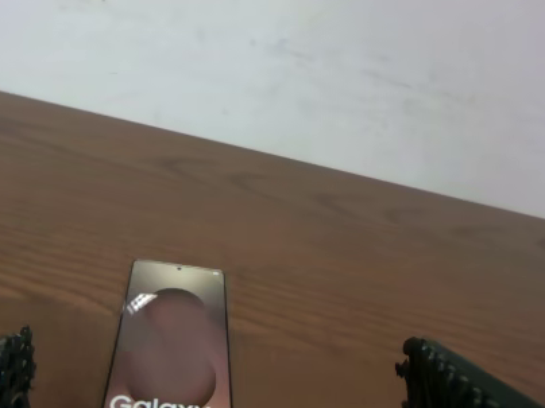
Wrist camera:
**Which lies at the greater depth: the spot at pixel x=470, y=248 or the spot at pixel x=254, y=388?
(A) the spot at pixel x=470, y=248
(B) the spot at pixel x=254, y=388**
(A)

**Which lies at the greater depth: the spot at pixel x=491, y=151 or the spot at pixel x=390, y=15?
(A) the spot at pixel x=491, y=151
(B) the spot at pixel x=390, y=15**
(A)

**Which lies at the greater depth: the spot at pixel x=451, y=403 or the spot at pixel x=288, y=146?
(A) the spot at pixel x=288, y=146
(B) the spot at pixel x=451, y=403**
(A)

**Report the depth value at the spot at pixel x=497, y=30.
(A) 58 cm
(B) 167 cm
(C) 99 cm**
(A)

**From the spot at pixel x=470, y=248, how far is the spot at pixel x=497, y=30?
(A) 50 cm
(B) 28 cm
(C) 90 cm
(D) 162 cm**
(B)

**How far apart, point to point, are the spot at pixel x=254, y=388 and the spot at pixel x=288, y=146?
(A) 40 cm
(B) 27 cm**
(A)

